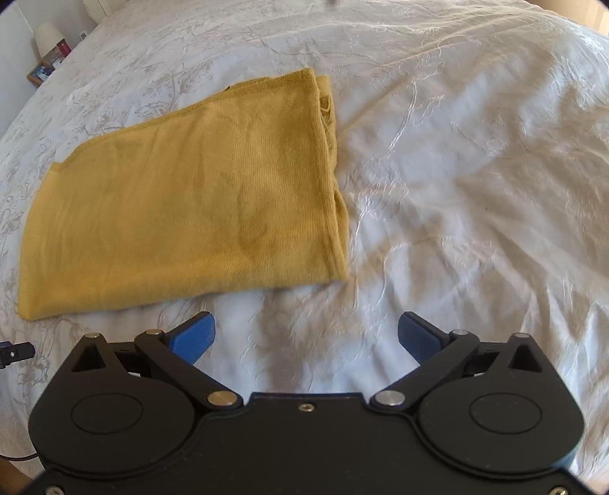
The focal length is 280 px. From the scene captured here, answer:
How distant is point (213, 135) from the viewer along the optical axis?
248 millimetres

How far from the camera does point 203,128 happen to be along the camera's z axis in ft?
0.84

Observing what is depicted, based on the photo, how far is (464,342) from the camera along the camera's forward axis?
0.08 meters

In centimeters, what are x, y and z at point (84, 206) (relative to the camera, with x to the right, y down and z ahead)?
(-26.0, -5.1, 25.0)

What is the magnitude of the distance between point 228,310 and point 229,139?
157 mm

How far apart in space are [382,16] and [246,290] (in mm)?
468

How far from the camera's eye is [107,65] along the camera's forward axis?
1.601 ft

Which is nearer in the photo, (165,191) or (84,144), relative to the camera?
(165,191)

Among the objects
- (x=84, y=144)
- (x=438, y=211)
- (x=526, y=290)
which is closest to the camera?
(x=526, y=290)

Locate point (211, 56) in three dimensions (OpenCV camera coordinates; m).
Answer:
(-0.147, -0.297, 0.341)

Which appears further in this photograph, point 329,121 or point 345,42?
point 345,42

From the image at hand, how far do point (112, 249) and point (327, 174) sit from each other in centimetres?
20.5

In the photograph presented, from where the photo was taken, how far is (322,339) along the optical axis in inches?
6.25

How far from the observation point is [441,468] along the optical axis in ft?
0.11

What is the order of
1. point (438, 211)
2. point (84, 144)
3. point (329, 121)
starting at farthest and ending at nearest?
point (84, 144)
point (329, 121)
point (438, 211)

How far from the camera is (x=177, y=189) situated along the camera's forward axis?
8.85 inches

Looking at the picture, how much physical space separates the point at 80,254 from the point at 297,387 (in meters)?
0.25

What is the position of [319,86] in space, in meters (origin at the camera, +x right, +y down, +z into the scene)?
(0.012, -0.172, 0.261)

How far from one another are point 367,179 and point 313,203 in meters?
0.05

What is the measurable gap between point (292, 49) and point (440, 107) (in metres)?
0.22

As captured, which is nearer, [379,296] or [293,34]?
[379,296]

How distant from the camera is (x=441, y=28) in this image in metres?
0.28

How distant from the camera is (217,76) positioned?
12.30 inches
